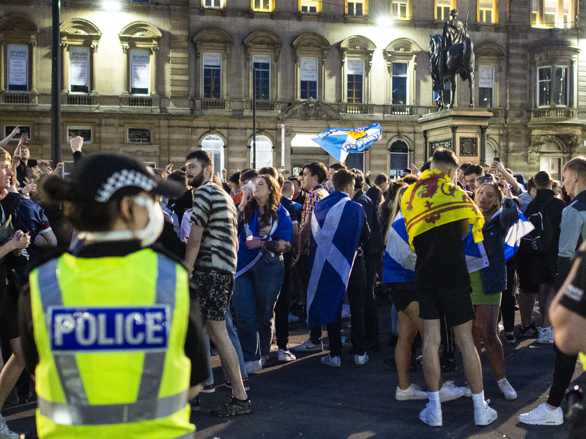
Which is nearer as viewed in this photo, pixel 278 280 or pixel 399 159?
pixel 278 280

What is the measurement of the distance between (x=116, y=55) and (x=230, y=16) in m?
5.44

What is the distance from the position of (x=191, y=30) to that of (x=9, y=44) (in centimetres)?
784

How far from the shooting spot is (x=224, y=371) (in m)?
7.47

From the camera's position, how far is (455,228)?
6.09 meters

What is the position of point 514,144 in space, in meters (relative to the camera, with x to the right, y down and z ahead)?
(11.30, -3.83, 40.40)

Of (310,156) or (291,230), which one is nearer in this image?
(291,230)

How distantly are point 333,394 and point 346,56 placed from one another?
32.7 metres

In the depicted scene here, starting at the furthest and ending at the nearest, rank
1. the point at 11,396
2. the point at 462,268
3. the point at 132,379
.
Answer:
the point at 11,396, the point at 462,268, the point at 132,379

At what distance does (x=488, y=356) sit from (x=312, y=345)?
9.72ft

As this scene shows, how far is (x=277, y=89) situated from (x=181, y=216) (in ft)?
96.8

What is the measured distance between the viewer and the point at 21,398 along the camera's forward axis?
23.6 feet

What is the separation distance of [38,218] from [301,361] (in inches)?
130

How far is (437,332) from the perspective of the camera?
6050 mm

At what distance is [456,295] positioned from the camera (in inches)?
237

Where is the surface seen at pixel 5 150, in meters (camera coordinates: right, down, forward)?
(-2.19, -0.52, 6.25)

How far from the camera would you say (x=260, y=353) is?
8.22m

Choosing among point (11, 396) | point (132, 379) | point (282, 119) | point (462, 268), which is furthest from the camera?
point (282, 119)

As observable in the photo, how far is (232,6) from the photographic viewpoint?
122 feet

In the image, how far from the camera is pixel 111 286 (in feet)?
7.34

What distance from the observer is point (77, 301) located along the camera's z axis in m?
2.23

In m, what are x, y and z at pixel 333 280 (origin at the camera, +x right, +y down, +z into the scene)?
(0.44, 0.65, 8.51)

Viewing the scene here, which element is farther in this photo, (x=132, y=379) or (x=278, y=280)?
(x=278, y=280)
